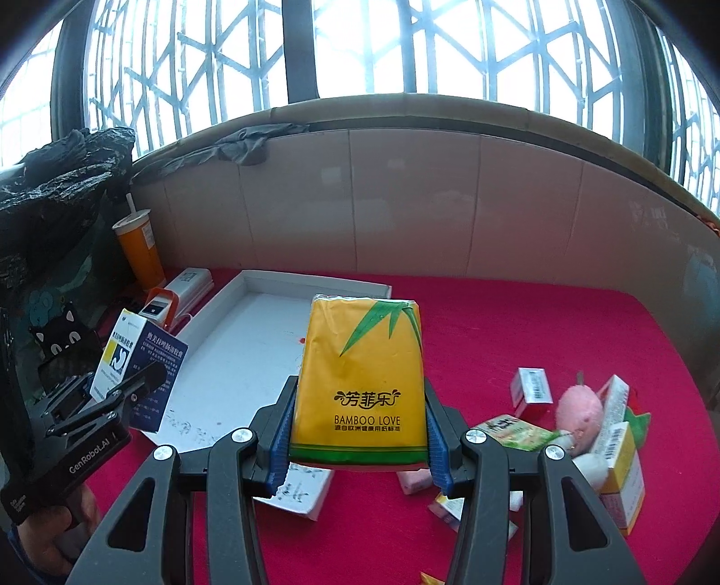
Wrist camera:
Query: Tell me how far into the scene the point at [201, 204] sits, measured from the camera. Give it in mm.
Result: ~441 millimetres.
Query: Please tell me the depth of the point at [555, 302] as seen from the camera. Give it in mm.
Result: ~384 millimetres.
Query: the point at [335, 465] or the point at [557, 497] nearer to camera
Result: The point at [557, 497].
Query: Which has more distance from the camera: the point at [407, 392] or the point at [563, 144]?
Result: The point at [563, 144].
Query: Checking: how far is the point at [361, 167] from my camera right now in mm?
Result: ~374 millimetres.
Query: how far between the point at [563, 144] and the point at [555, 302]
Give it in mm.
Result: ~284 millimetres.
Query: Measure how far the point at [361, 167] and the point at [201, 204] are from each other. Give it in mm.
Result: ~310 millimetres.
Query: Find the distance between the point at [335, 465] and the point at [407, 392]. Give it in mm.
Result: ~36 millimetres.
